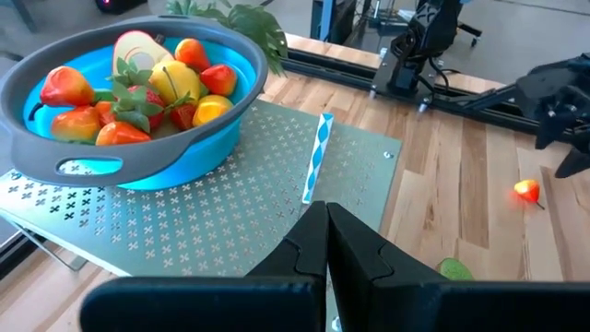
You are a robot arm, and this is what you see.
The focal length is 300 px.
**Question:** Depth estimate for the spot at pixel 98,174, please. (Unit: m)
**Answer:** 0.163 m

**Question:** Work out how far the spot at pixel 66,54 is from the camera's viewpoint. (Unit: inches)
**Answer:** 10.6 in

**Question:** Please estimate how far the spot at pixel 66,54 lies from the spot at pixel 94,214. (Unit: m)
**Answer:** 0.150 m

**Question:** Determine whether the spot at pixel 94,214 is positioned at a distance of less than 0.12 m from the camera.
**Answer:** Nope

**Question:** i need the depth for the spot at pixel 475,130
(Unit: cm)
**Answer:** 57.6 cm

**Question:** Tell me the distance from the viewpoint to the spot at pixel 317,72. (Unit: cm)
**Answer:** 67.8 cm

